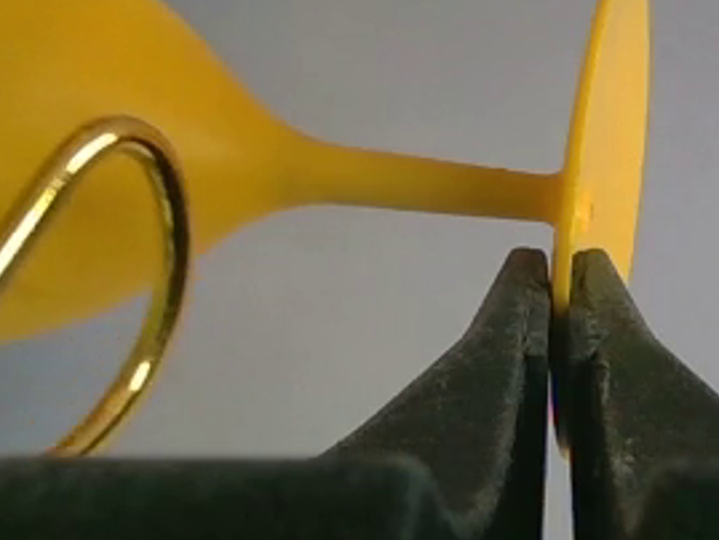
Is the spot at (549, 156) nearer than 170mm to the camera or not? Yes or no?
no

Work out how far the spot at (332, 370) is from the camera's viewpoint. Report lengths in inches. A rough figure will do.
approx. 18in

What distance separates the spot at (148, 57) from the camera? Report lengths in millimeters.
approx. 156mm

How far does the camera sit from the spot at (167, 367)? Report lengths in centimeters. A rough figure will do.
approx. 49cm

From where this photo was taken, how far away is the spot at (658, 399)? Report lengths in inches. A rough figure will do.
approx. 3in

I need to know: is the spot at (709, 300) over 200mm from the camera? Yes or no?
yes

